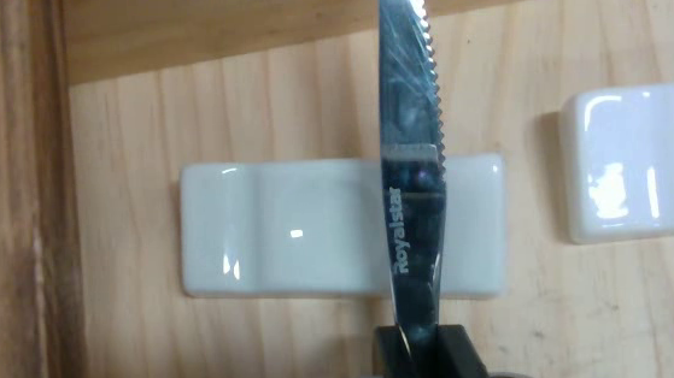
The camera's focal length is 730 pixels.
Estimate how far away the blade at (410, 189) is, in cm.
19.1
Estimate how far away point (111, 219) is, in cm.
26.1
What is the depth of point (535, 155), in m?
0.24
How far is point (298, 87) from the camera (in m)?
0.25
